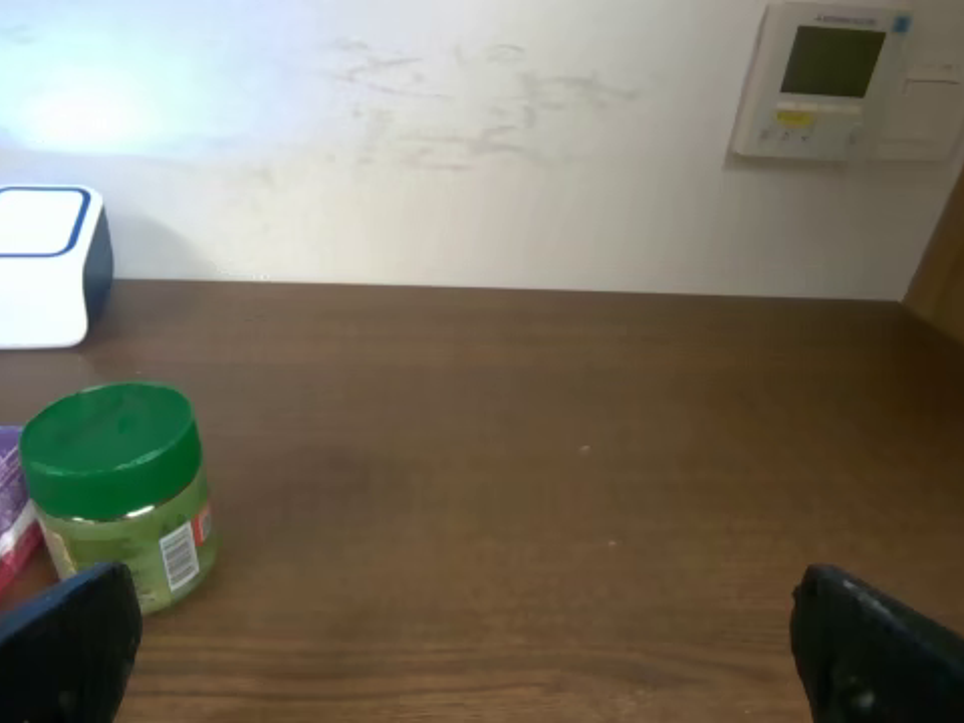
1. If the hand keeps moving straight where it points, how far until the fingertips are level with the green container near <109, 448>? Reply in plain English.
The axial distance from the jaws to the green container near <109, 448> is 145 millimetres.
2. To grab the green container near <109, 448>, do I steer left or right? Reply in plain English.
In the photo, the green container near <109, 448> is found to the left of the gripper.
